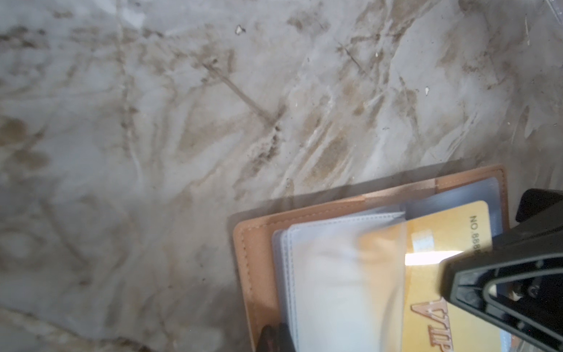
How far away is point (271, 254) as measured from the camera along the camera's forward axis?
9.1cm

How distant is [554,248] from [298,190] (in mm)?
102

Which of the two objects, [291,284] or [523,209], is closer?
[291,284]

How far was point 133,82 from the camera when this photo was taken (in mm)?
82

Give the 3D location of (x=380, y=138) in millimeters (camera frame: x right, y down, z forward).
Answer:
(47, -16, 122)

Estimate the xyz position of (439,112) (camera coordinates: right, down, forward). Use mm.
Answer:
(86, -32, 140)

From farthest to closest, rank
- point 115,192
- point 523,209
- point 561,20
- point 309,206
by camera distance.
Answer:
point 561,20, point 523,209, point 309,206, point 115,192

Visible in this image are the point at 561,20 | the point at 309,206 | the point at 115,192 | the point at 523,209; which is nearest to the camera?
the point at 115,192

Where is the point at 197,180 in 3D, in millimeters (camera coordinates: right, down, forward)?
(-30, 2, 87)

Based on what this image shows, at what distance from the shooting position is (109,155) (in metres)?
0.077

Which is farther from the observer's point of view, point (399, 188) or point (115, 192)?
point (399, 188)

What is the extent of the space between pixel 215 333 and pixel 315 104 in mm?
94

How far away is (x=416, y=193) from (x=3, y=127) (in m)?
0.149

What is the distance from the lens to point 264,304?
0.293ft

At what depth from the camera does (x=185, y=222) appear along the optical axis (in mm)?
84

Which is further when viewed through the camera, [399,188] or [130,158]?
[399,188]

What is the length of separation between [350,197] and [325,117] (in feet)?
0.114

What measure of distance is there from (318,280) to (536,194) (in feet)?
0.490

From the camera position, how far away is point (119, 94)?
80 mm

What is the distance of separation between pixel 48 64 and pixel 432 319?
0.167 meters

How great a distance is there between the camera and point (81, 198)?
0.073 meters

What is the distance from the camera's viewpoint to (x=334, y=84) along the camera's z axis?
0.373ft

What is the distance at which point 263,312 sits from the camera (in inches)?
3.50
